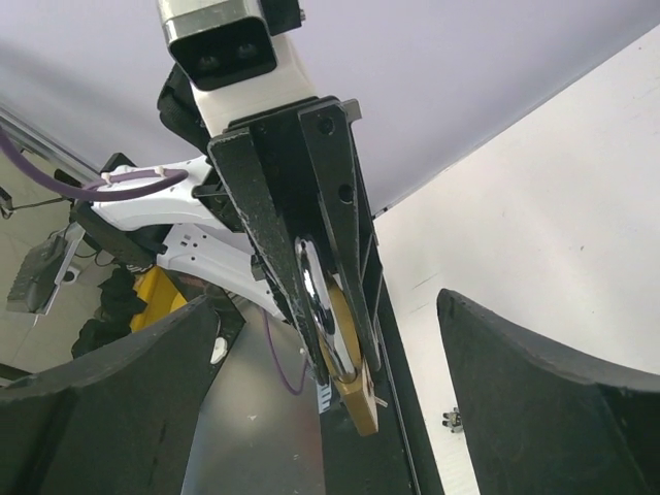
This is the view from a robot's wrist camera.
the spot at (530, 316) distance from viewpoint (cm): 49.5
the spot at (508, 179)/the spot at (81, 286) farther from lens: spot at (81, 286)
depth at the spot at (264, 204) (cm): 19.0
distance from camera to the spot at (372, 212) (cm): 90.2
